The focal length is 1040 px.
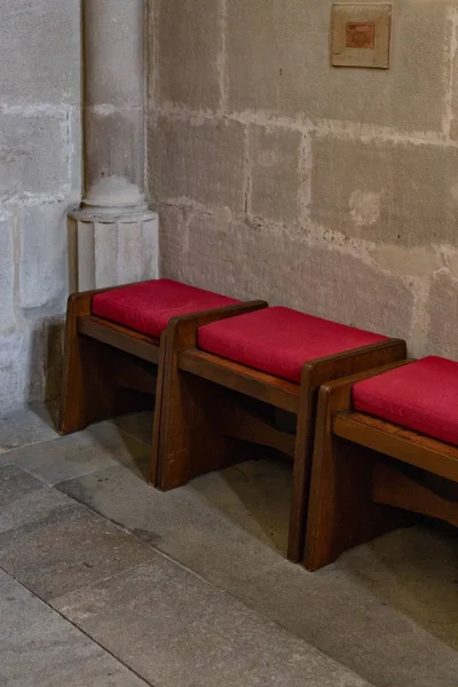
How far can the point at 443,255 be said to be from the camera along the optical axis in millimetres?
3158

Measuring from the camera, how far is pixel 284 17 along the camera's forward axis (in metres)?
3.46

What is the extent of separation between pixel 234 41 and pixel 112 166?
2.37 feet

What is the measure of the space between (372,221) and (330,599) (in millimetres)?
1232

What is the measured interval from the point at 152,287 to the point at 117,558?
1.21 m

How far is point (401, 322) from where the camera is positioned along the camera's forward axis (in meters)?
3.32

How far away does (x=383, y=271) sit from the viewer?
3.35 meters

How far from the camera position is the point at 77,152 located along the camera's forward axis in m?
4.10

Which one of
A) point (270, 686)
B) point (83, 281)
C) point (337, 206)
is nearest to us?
point (270, 686)

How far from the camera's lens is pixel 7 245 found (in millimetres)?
3975

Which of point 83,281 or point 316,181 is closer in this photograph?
point 316,181

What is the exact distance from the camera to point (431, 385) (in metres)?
2.81

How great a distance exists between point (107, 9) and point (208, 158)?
68 cm

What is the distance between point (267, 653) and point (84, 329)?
163cm

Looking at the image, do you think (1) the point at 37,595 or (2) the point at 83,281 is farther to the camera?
(2) the point at 83,281

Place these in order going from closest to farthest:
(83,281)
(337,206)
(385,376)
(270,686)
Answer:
(270,686) < (385,376) < (337,206) < (83,281)

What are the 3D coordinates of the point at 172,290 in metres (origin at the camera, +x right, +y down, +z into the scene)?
(-0.21, -0.20, 3.85)

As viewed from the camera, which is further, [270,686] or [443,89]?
[443,89]

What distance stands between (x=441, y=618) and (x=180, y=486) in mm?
1101

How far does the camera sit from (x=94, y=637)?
2582 millimetres

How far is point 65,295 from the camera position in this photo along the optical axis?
4.23 metres

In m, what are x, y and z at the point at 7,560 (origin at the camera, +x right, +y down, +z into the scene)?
(-0.63, 0.62, 2.96)

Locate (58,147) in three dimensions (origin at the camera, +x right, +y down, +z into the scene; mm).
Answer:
(-662, -765, 4035)
